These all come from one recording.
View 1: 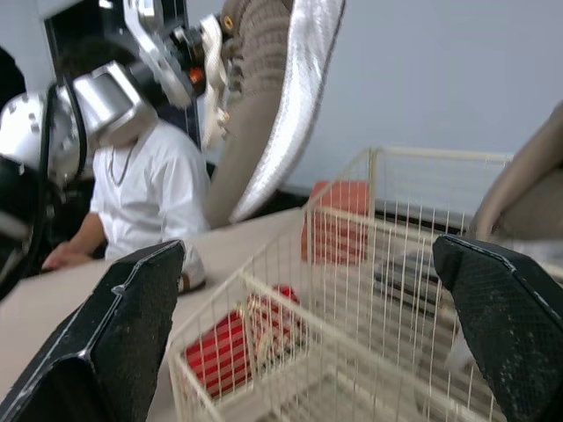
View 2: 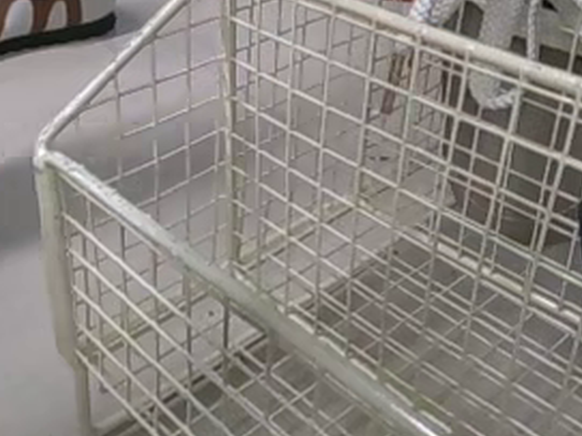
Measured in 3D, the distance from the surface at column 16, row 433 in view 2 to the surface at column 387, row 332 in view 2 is 14 centimeters.
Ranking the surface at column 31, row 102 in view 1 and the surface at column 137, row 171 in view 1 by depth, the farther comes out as the surface at column 137, row 171 in view 1.
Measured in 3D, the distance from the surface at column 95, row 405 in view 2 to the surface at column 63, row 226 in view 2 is 9 centimeters.
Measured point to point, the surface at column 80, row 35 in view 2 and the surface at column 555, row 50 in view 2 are 35 centimeters apart.
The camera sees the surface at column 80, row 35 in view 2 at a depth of 52 centimeters.
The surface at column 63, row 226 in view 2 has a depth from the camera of 23 centimeters.
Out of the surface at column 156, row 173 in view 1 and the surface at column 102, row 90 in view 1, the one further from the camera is the surface at column 156, row 173 in view 1.
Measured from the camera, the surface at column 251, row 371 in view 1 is 31 centimeters away.
